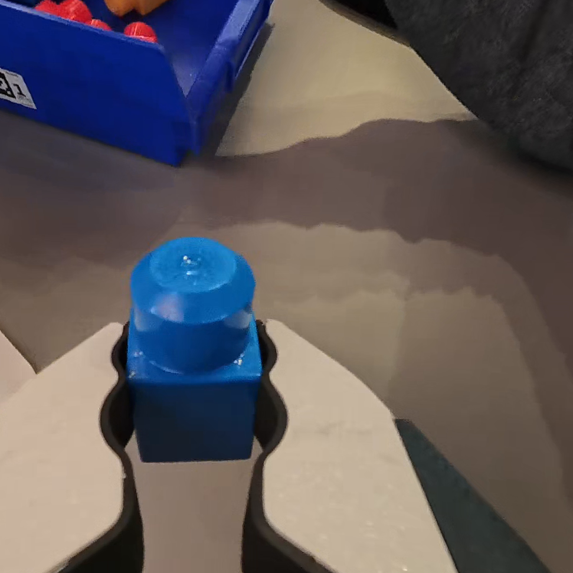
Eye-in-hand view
1. The blue bin at (57, 71): less than 43 centimeters from camera?
yep
2. How far off is the single blue mega block at (192, 390) from whoever took this picture?
10 centimeters
3. The surface at (446, 434) and the surface at (195, 350): which one is nearer to the camera?
the surface at (195, 350)
4. what is the distance from camera to the surface at (225, 160) minus the distance to the surface at (328, 463)
29 centimeters
5. From this vantage point, how far off is the surface at (421, 20)?
33 centimeters
6. Tell me the distance from the viewpoint to the surface at (432, 251).
36 centimeters
7. How far apart are the single blue mega block at (192, 390) and the blue bin at (57, 71) in real space, point to point?
29 centimeters
